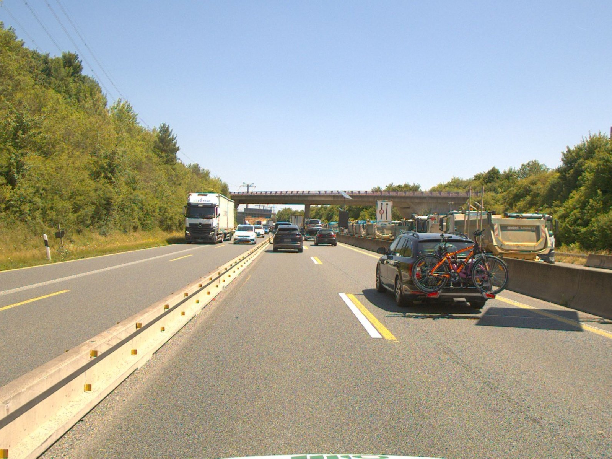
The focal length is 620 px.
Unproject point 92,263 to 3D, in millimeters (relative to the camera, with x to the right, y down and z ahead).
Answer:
(-8321, 1257, 24123)

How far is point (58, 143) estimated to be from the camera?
136 feet

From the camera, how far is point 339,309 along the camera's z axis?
1174 cm

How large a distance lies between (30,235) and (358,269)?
16.6m

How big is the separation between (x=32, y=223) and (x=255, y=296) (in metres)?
20.9

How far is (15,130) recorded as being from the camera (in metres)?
29.7

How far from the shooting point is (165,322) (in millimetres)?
8287

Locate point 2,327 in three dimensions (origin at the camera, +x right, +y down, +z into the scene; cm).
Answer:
(-443, 137, 905)

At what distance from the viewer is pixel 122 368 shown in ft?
19.9

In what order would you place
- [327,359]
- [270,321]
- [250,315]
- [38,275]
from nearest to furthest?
[327,359], [270,321], [250,315], [38,275]

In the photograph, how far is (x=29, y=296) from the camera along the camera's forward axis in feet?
43.0

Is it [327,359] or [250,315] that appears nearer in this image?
[327,359]

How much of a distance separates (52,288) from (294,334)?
8077 millimetres

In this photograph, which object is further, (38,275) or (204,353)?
(38,275)

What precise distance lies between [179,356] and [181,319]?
2.00 m

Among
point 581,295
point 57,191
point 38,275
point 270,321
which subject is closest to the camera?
point 270,321

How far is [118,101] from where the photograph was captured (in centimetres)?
7387

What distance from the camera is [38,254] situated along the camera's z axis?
2448 centimetres

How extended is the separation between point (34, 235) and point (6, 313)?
21.1 m

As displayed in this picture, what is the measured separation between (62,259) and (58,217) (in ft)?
25.9

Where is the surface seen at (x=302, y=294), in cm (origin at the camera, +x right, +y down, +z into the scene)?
(-9, 142, 1421)

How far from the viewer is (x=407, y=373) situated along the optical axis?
21.5ft
